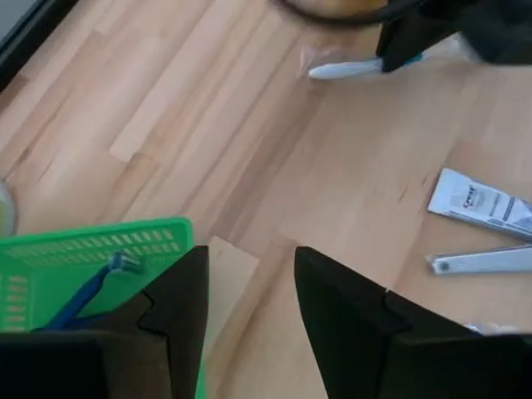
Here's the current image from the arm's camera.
**Question:** how far left right up down to get on the blue toothbrush located at <90, 294>
**Answer:** Slide 0.102 m left and 0.090 m down.

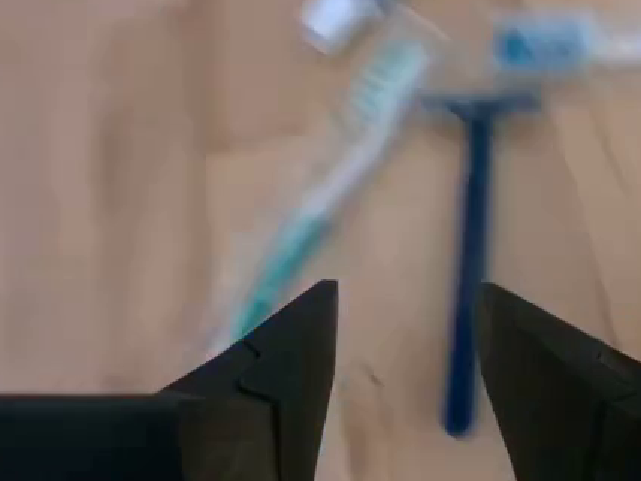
**Question:** how far left right up down to get on the green toothbrush located at <326, 190>
**Answer:** Slide 0.027 m left and 0.001 m up.

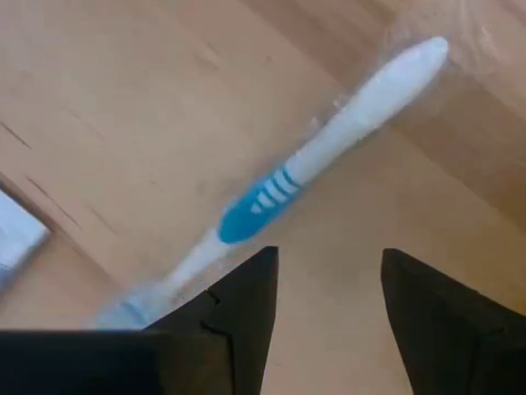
**Question:** how far left right up down to get on the white-and-blue toothbrush located at <307, 176>
**Answer:** Slide 0.009 m left and 0.022 m up.

